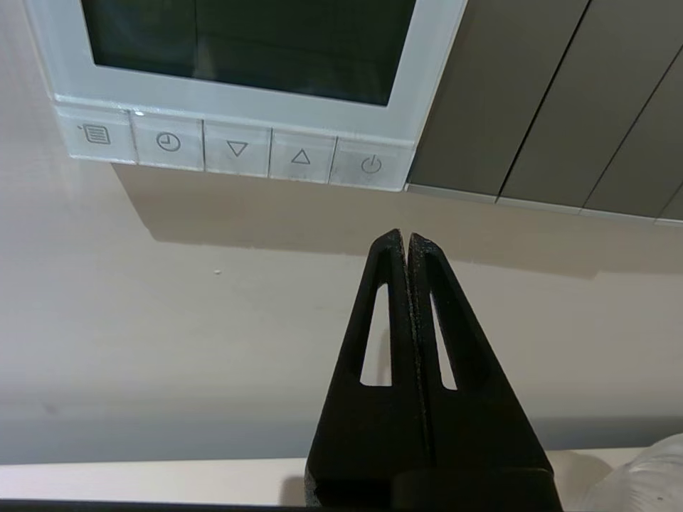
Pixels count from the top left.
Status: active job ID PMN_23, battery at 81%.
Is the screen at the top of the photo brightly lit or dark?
Dark

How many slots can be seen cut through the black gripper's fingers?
Two

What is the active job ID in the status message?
The active job ID is PMN_23.

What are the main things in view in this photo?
A control panel with buttons, grey switch panels, a wall, a black gripper and a clear plastic-like item

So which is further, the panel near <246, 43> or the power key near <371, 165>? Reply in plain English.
The farther one is the power key.

